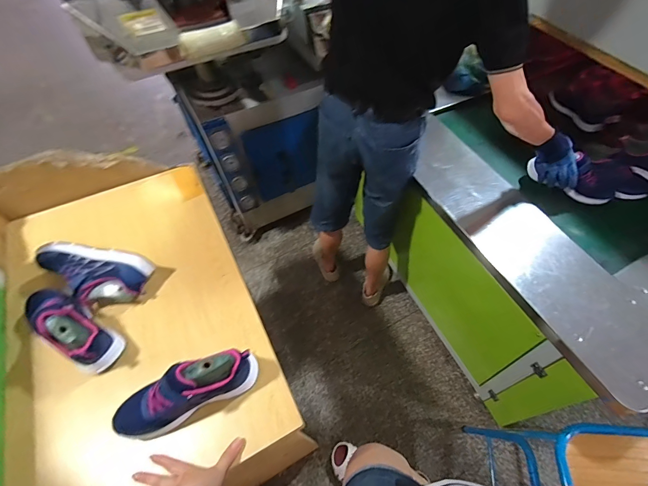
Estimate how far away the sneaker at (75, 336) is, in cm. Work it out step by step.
Edge pixels: (29, 296), (115, 363)
Physical span parallel to the image plane ≈ 21.4 cm
Apparent span = √((115 − 29)² + (363 − 296)²) = 109 px
Focal length ≈ 330 px
Distance = focal length × physical span ÷ apparent span = 330 × 21.4 ÷ 109 = 64.8 cm
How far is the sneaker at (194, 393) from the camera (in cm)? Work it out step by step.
Edge pixels: (113, 429), (254, 355)
Physical span parallel to the image plane ≈ 28.1 cm
Apparent span = √((254 − 113)² + (429 − 355)²) = 159 px
Distance = focal length × physical span ÷ apparent span = 330 × 28.1 ÷ 159 = 58.3 cm
